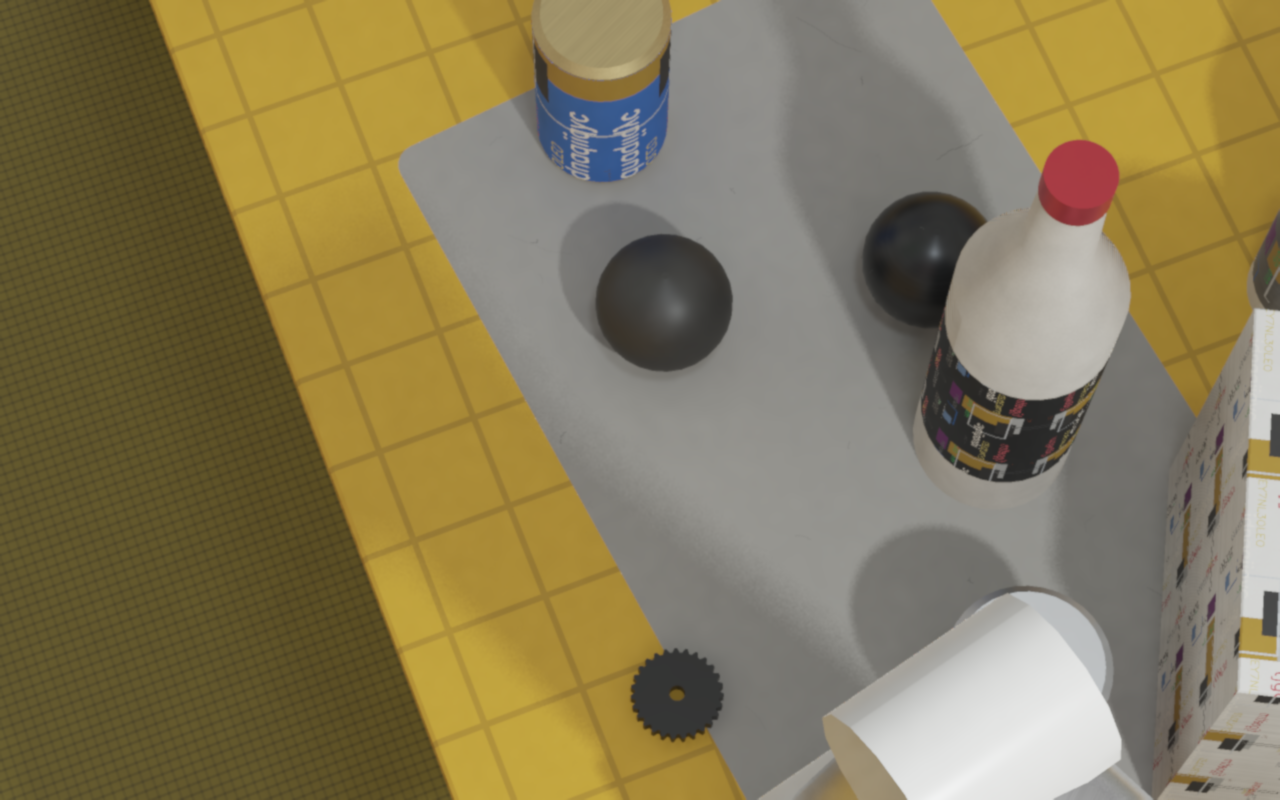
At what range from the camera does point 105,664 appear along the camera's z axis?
2.397 metres

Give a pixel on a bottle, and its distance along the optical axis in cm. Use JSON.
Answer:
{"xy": [1025, 337], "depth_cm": 126.2}

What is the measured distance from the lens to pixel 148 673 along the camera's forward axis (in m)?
2.395

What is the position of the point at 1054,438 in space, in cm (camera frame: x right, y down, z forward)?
(18.9, 1.8, 136.5)

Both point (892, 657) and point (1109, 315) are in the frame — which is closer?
point (1109, 315)

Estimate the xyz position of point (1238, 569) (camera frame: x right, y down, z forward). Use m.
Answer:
(0.246, 0.070, 1.231)

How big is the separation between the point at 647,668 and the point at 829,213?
0.839 ft

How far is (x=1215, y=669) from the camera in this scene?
1.260m

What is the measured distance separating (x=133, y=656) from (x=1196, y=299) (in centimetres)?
116.7

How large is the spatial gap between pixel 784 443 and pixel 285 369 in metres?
1.093

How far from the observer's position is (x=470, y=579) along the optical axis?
1433 mm

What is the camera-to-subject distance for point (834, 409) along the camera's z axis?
4.806ft

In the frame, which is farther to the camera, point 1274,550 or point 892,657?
point 892,657

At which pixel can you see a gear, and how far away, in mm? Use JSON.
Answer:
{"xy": [670, 710], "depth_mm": 1403}

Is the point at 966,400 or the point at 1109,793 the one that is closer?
the point at 1109,793

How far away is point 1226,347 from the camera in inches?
58.22

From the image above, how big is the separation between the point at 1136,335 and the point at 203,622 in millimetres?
1125

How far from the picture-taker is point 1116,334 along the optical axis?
1.279 metres

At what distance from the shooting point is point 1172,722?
1359 mm
